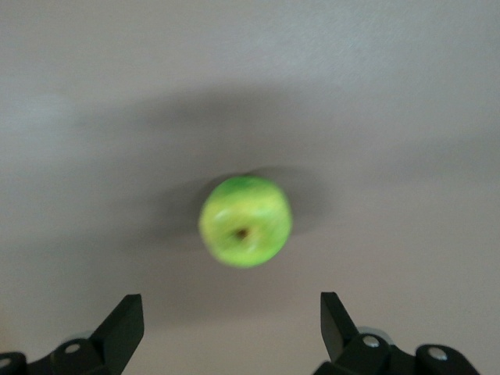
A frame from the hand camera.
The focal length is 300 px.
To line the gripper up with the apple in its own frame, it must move 1.0 inches up.
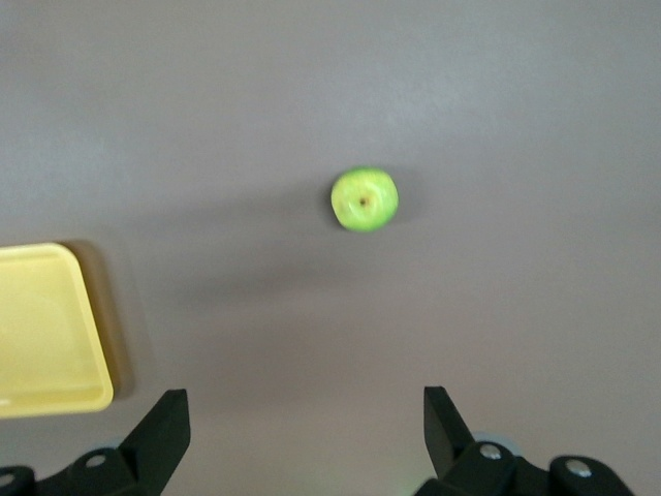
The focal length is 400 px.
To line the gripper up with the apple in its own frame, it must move 3.4 inches up.
